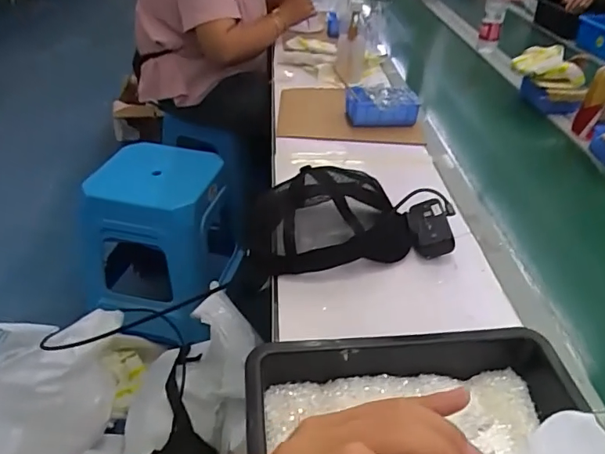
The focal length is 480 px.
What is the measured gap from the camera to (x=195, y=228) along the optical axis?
1.218m

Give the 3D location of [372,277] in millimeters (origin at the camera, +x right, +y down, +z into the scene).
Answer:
(94, 67, 636)

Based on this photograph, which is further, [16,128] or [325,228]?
[16,128]

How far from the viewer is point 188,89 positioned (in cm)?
145.2

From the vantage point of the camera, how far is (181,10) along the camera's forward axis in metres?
1.284

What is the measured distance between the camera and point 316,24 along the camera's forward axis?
1.471m

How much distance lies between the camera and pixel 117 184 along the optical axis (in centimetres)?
121.4

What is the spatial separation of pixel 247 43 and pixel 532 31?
1.321 metres

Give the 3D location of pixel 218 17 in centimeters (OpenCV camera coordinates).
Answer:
(-22.7, -57.2, 133.5)

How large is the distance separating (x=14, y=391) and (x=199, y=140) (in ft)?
3.176

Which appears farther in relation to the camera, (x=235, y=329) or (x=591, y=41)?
(x=591, y=41)

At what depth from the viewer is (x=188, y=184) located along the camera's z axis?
1252 millimetres

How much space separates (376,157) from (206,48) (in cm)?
69.8

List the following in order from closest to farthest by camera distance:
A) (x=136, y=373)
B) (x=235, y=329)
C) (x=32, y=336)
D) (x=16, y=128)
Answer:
1. (x=235, y=329)
2. (x=32, y=336)
3. (x=16, y=128)
4. (x=136, y=373)

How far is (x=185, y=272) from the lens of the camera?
47.43 inches

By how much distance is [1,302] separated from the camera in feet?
4.051

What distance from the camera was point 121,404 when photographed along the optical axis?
1.263 metres

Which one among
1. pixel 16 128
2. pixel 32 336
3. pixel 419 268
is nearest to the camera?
pixel 419 268

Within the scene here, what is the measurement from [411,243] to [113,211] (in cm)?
80.9

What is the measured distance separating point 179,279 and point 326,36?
868 mm

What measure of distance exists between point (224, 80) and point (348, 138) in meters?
0.586

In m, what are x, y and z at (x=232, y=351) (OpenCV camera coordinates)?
(-0.110, 0.196, 0.766)

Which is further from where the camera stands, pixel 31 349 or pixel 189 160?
pixel 189 160
